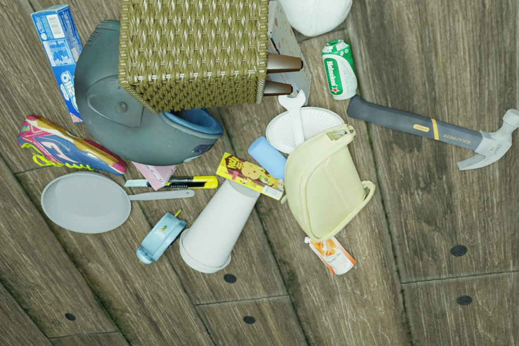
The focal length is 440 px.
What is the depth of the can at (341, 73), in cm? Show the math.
Edge pixels: (333, 40), (346, 99)
Physical size across the line of sight ≈ 11.1 cm
Size in pixels = √((346 − 333)² + (99 − 40)²) = 60 px
Depth = focal length × physical size / size in pixels = 440 × 11.1 / 60 = 81.4 cm
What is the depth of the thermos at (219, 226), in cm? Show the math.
Edge pixels: (235, 182), (195, 269)
Physical size across the line of sight ≈ 22.0 cm
Size in pixels = √((235 − 195)² + (269 − 182)²) = 96 px
Depth = focal length × physical size / size in pixels = 440 × 22.0 / 96 = 100.8 cm
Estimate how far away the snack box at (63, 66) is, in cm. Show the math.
Edge pixels: (38, 11), (82, 121)
Physical size across the line of sight ≈ 23.9 cm
Size in pixels = √((82 − 38)² + (121 − 11)²) = 118 px
Depth = focal length × physical size / size in pixels = 440 × 23.9 / 118 = 89.1 cm
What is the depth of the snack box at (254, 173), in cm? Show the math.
Edge pixels: (219, 162), (283, 189)
Physical size across the line of sight ≈ 15.1 cm
Size in pixels = √((283 − 219)² + (189 − 162)²) = 69 px
Depth = focal length × physical size / size in pixels = 440 × 15.1 / 69 = 96.3 cm
